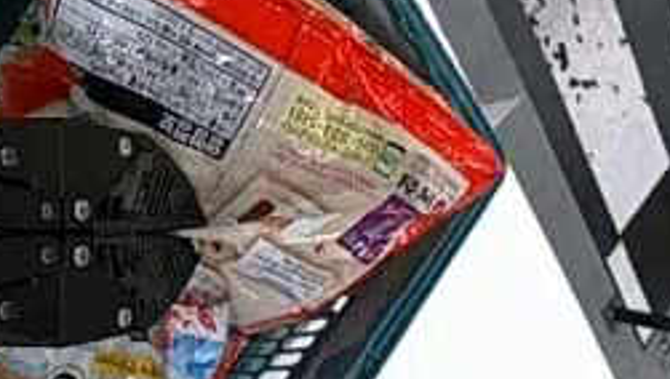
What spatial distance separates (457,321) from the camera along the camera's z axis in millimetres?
456

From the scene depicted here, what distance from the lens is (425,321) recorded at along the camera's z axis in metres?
0.44

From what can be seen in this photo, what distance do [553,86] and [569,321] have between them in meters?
1.28

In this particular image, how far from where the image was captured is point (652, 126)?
1952 mm

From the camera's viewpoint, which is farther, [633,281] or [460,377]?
[633,281]

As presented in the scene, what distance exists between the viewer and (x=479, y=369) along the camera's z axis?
47.0 centimetres

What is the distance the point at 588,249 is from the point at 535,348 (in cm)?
141.5

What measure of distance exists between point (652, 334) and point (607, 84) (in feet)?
3.06

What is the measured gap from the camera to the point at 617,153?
72.50 inches

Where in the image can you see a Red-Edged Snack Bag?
(278, 116)

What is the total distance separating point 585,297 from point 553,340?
1.41m

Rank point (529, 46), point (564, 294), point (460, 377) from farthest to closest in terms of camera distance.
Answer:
point (529, 46) → point (564, 294) → point (460, 377)

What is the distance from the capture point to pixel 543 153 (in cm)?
165.1

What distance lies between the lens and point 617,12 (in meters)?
1.83

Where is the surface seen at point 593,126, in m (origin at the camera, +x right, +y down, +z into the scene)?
(0.812, -0.197, 1.774)

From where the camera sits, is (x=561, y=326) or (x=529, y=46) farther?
(x=529, y=46)

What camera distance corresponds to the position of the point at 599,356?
0.56 meters

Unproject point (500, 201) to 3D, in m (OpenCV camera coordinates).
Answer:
(0.139, 0.010, 0.478)
